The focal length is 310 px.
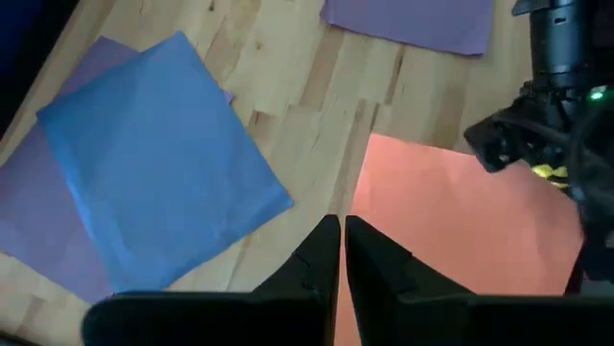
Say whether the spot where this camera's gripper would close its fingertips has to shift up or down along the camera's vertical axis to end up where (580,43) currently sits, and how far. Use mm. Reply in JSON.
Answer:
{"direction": "up", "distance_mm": 113}

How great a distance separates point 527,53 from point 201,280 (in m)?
0.520

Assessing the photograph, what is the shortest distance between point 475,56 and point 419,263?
1.466 feet

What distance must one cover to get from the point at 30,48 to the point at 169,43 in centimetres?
20.4

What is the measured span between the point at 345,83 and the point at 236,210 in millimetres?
220

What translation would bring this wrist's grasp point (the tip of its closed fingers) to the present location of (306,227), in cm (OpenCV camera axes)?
(-1.4, 4.3, 26.7)

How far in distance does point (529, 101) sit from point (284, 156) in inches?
10.24

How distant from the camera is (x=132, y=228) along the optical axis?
1.253ft

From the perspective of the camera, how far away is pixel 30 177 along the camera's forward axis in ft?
1.321

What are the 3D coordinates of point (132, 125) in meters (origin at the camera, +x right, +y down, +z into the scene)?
(-0.238, -0.068, 0.415)

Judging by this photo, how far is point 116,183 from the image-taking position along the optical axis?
396mm

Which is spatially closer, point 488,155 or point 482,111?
point 488,155

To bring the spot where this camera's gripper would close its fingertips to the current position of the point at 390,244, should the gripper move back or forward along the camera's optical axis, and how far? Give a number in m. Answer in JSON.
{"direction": "back", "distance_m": 0.028}

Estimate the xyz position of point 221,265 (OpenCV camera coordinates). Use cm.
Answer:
(-10.5, 10.6, 36.8)

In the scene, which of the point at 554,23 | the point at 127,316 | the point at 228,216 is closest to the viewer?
the point at 127,316

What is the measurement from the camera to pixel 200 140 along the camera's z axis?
1.334 feet

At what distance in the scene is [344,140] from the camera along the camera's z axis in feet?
1.311

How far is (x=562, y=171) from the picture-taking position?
9.30 inches

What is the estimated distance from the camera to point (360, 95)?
0.414m

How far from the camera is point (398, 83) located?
1.367 ft

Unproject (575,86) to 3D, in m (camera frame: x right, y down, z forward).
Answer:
(0.201, -0.068, 0.233)

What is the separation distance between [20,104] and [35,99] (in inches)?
0.84

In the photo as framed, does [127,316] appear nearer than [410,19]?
Yes

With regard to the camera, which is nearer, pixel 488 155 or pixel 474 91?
pixel 488 155

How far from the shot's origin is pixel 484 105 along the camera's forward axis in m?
0.406

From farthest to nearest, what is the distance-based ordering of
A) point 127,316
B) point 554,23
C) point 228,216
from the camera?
point 228,216 → point 554,23 → point 127,316

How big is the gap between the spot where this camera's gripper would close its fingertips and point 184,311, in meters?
0.078
